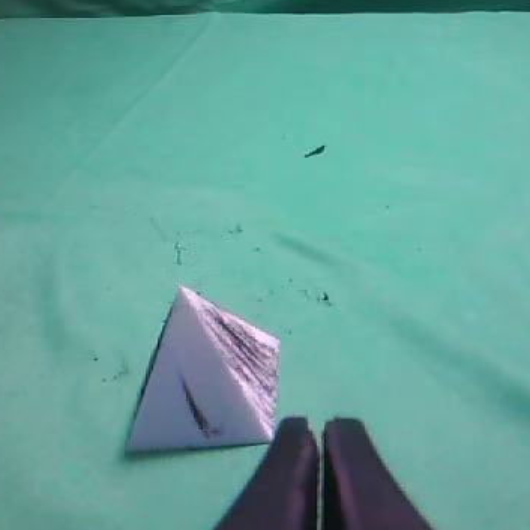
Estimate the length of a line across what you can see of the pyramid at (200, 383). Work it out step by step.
Real span ≈ 5.4 cm
Endpoints: (149, 367), (277, 408)
Apparent span = √((277 - 149)² + (408 - 367)²) = 134 px
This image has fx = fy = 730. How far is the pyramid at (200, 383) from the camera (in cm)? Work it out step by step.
Depth = focal length · real span / apparent span = 730 · 5.4 / 134 = 29.4 cm
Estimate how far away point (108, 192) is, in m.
0.456
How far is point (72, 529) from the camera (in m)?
0.268
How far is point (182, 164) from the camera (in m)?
0.473
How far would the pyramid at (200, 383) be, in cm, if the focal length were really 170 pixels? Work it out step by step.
Depth = focal length · real span / apparent span = 170 · 5.4 / 134 = 6.9 cm
